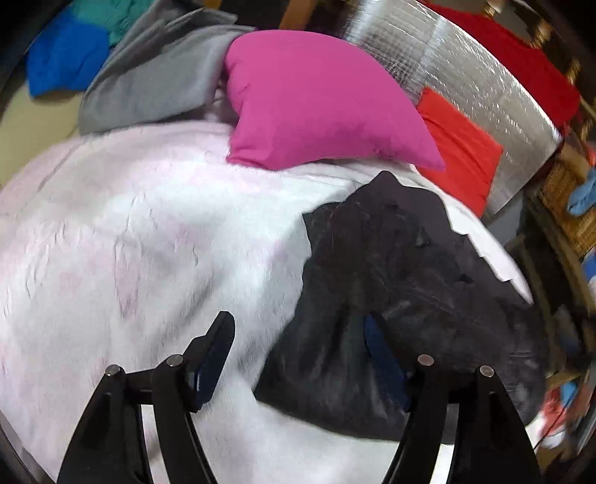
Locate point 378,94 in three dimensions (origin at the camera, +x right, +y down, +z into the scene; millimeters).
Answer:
(140, -280, 308)

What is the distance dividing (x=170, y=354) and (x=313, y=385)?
106 mm

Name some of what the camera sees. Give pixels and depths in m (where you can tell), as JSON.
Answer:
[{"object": "grey garment", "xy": [157, 75]}, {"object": "white bed cover", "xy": [149, 242], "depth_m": 0.184}, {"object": "red pillow", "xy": [458, 145], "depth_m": 0.579}, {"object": "pink pillow", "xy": [320, 101], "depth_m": 0.274}, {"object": "silver padded panel", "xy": [466, 71]}, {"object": "black garment", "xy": [402, 298], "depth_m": 0.164}]

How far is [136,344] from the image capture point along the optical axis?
0.13 metres

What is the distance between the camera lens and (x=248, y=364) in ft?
0.50

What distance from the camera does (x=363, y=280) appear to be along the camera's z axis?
161 mm

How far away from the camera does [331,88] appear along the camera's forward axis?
278mm

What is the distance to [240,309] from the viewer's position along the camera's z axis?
17.8 cm

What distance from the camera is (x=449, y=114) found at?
0.57 m

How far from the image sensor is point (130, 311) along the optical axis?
14.4 centimetres

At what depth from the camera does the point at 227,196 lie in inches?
9.74

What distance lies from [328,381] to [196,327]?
105 mm

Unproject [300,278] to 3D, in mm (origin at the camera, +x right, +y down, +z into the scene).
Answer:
(2, 22, 215)

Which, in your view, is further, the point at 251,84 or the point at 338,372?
the point at 251,84

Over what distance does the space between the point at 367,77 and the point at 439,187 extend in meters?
0.43

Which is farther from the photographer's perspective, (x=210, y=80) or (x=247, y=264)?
(x=210, y=80)

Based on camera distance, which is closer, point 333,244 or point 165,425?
point 165,425

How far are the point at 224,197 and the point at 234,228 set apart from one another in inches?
1.88
